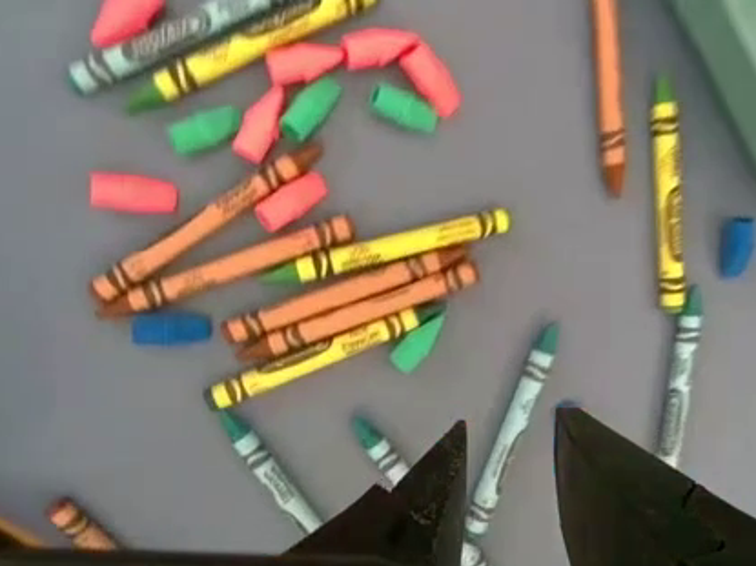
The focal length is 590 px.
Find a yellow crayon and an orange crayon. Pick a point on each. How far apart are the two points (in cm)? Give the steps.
Yellow crayon: pixel (664, 111), depth: about 21.9 cm
Orange crayon: pixel (292, 164), depth: about 19.8 cm
Gap across the image: about 13.6 cm
Depth gap = 21.9 - 19.8 = 2.1 cm
Distance = sqrt(gap across the image^2 + depth gap^2) = sqrt(13.6^2 + 2.1^2) = 13.8 cm
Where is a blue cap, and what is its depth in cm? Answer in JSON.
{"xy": [166, 328], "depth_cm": 19.8}
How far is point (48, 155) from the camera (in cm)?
19.1
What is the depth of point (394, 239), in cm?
21.0
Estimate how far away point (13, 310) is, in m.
0.20
